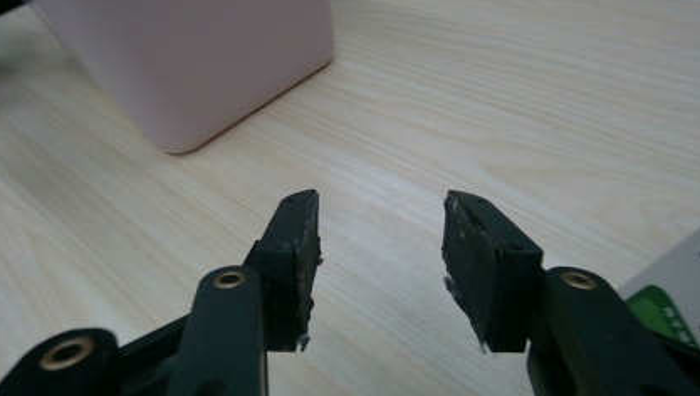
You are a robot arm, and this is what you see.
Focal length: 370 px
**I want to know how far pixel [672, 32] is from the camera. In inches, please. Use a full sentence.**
Relative to the camera, pixel [672, 32] sits at a depth of 10.1 inches.

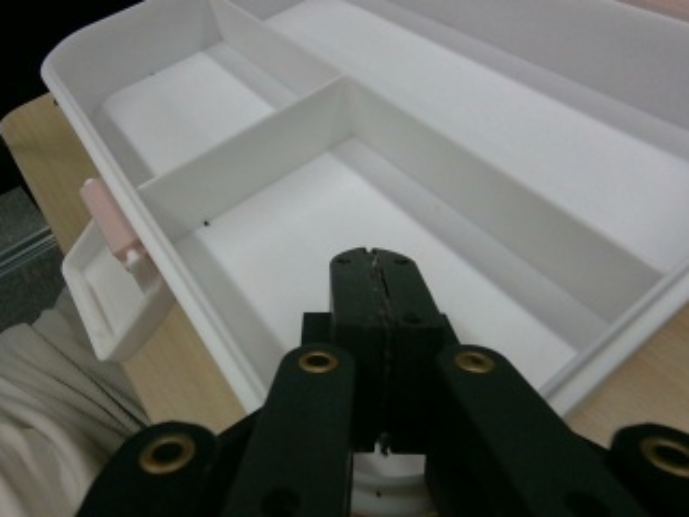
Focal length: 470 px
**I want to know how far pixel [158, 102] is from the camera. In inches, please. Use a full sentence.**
Relative to the camera, pixel [158, 102] sits at a depth of 7.7 inches.

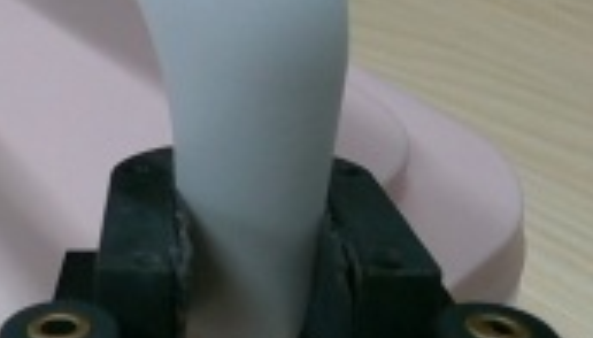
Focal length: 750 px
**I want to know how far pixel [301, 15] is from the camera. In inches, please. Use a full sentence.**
Relative to the camera, pixel [301, 15] sits at a depth of 3.0 inches.

